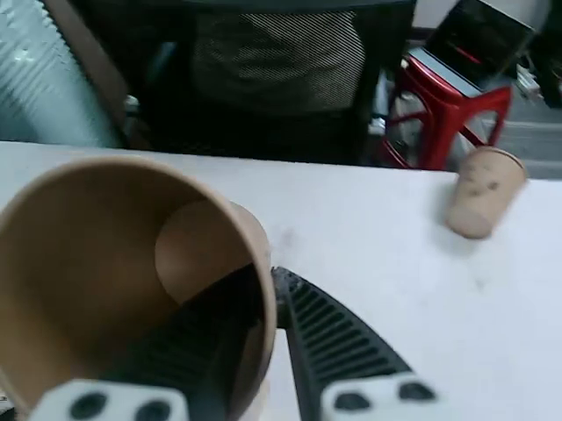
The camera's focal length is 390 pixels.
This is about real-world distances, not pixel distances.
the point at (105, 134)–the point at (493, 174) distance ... 110.1 centimetres
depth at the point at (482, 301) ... 42.1 centimetres
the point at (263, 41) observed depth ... 60.5 centimetres
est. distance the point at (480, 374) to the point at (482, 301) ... 7.9 centimetres
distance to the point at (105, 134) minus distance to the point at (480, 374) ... 82.2 centimetres
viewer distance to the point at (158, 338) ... 9.6 centimetres
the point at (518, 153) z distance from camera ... 154.1 centimetres
